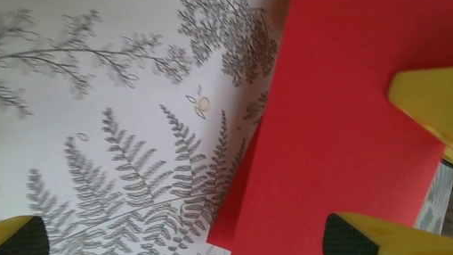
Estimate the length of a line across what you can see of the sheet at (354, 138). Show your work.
Real span ≈ 8.4 cm
Endpoints: (266, 109), (438, 166)
Apparent span = √((438 − 266)² + (166 − 109)²) = 181 px
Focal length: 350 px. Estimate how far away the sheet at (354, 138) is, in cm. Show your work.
Distance from the camera = focal length × real span / apparent span = 350 × 8.4 / 181 = 16.2 cm
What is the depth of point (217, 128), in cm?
19.4
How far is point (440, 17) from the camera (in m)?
0.159
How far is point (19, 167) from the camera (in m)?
0.128
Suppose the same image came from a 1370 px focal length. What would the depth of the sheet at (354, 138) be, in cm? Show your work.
Distance from the camera = focal length × real span / apparent span = 1370 × 8.4 / 181 = 63.6 cm
